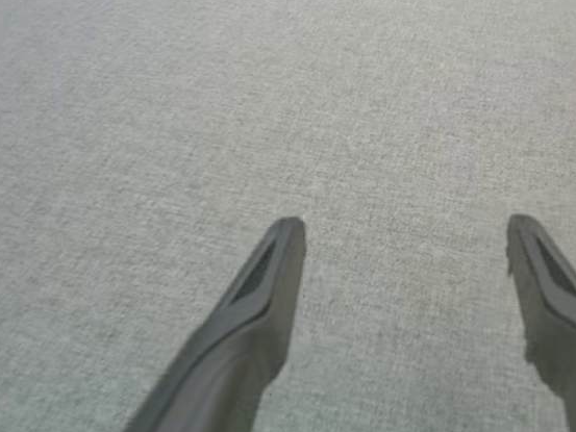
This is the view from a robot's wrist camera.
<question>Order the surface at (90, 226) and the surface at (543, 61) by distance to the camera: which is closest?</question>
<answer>The surface at (90, 226), by the look of it.</answer>
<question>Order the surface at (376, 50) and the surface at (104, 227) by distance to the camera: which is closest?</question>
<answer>The surface at (104, 227), by the look of it.</answer>
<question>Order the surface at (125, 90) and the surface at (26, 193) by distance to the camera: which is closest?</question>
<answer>The surface at (26, 193), by the look of it.</answer>
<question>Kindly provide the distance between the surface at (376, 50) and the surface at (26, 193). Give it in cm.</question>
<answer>~15.9 cm</answer>
